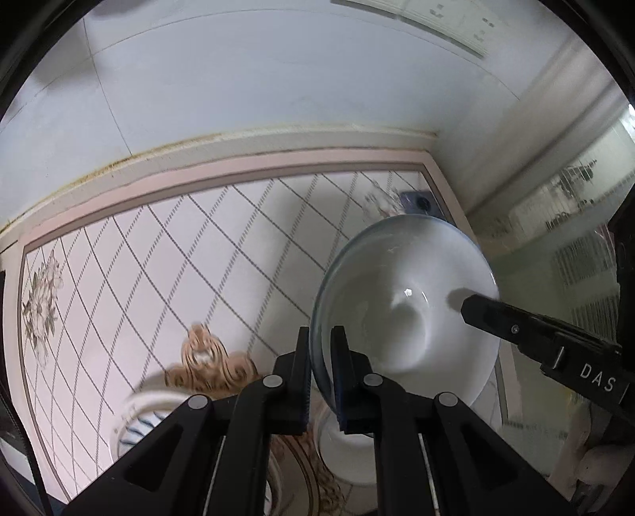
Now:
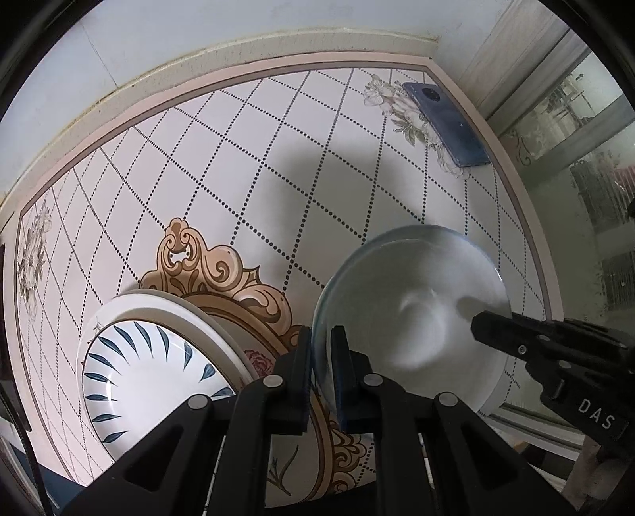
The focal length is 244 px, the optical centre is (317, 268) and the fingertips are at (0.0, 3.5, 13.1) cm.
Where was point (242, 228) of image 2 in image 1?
[256, 342]
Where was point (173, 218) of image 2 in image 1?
[195, 323]
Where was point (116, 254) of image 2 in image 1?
[139, 340]
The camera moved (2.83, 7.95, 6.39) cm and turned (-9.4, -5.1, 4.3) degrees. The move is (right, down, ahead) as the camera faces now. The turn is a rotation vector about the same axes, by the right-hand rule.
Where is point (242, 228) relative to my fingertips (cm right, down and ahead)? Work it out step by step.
In image 1: (256, 342)
Lens distortion: too large to triangulate
Depth ≈ 21.2 cm
Right of the camera ≈ -6.8 cm
Down from the camera ≈ -3.6 cm
Offset = (right, down, depth) − fingertips = (-6.8, -3.6, 21.2) − (0.0, 3.5, 13.1) = (-6.8, -7.1, 8.1) cm
Is that point where the fingertips would close? no
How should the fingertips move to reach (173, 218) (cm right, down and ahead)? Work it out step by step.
In image 1: (195, 323)
Lens distortion: too large to triangulate
Depth ≈ 20.7 cm
Right of the camera ≈ -14.3 cm
Down from the camera ≈ -4.9 cm
Offset = (right, down, depth) − fingertips = (-14.3, -4.9, 20.7) − (0.0, 3.5, 13.1) = (-14.3, -8.4, 7.6) cm
Is that point where the fingertips would close? no
